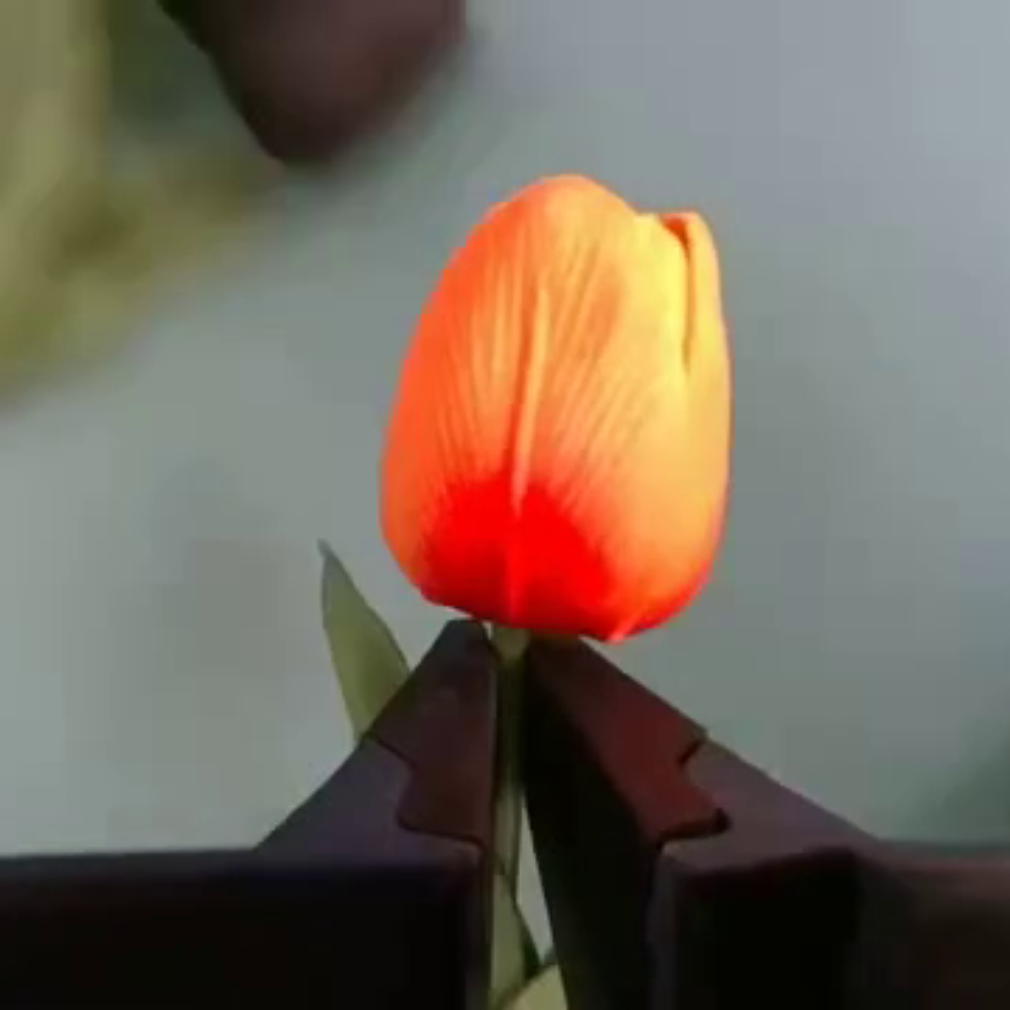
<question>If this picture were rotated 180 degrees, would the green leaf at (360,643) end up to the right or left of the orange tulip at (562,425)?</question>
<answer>Right.</answer>
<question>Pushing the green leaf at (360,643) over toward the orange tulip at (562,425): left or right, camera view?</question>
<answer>Right.</answer>
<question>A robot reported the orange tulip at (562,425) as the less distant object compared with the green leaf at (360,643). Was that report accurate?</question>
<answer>Yes.</answer>
